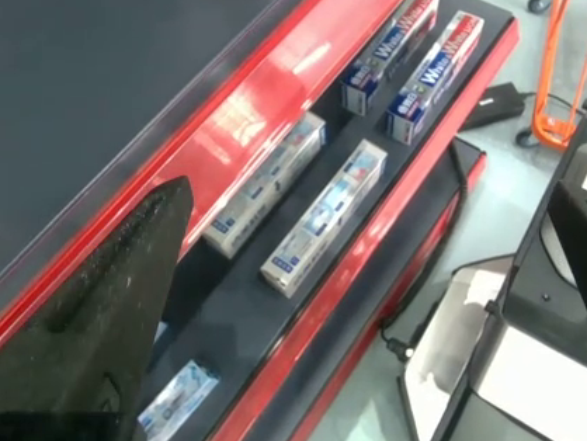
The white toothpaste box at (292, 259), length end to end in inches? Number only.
9.5
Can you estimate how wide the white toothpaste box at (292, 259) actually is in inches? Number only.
1.9
